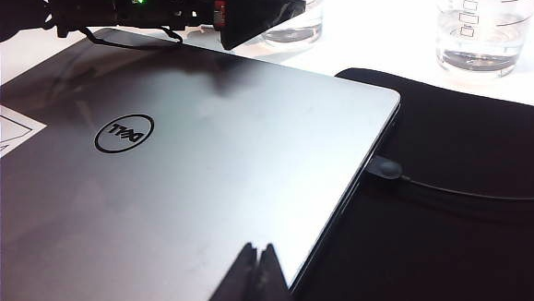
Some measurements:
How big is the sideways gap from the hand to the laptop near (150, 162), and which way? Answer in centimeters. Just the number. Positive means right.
-8.9
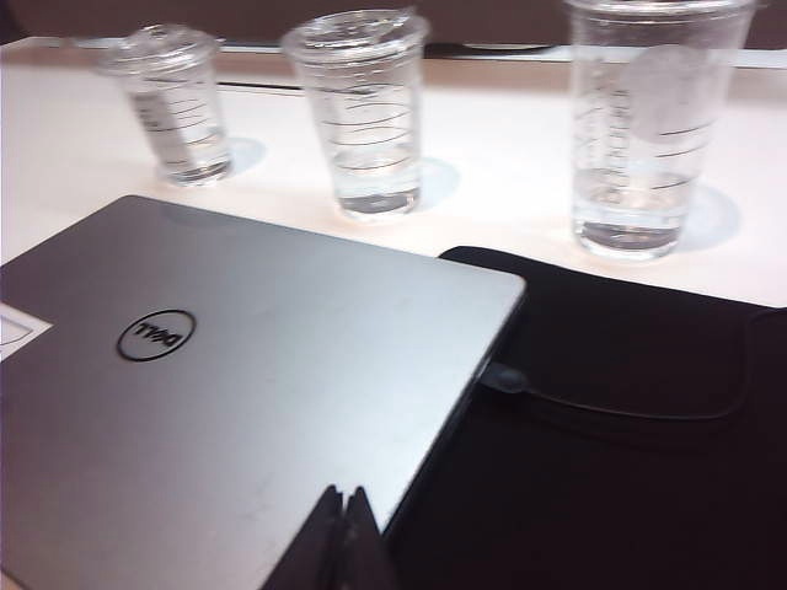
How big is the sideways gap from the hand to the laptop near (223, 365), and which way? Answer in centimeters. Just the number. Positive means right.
-7.9
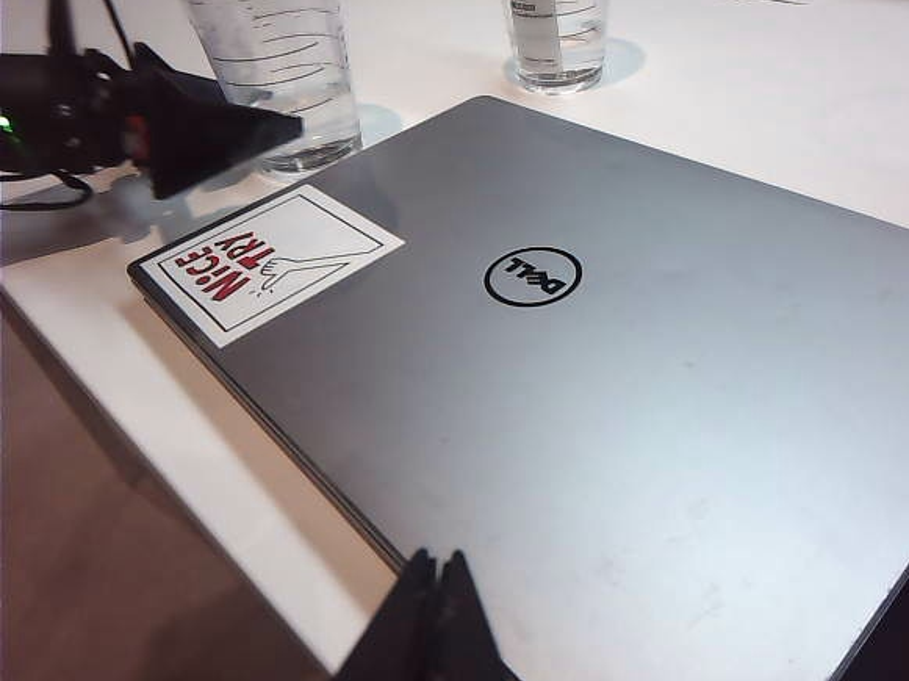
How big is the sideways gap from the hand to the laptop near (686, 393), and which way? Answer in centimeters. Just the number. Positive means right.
+6.4
